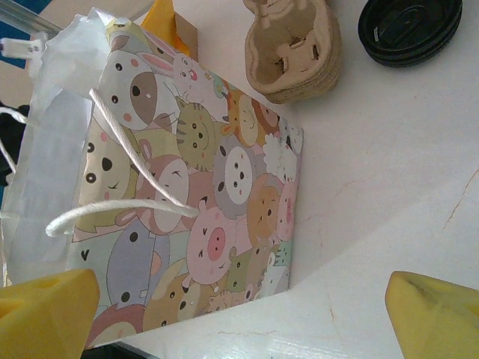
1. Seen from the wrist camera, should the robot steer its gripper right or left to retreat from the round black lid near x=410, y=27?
Left
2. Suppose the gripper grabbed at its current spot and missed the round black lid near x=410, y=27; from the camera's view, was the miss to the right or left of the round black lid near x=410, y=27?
Left
